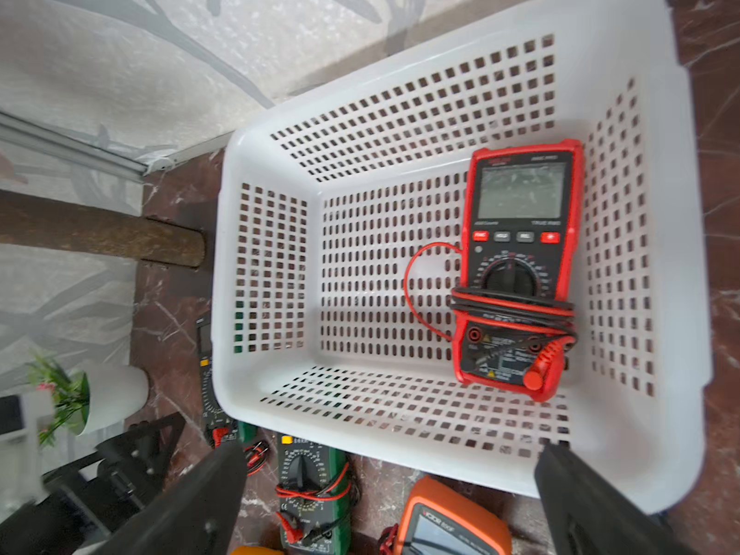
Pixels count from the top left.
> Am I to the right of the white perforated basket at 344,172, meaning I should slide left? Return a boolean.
True
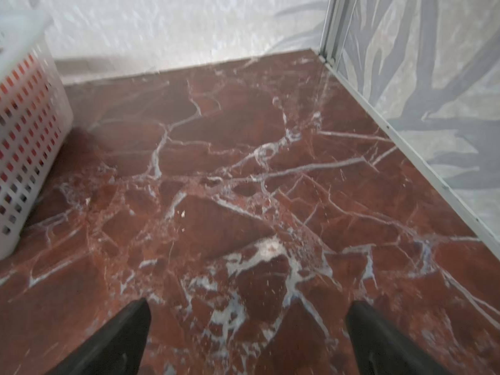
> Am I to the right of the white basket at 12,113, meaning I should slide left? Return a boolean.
True
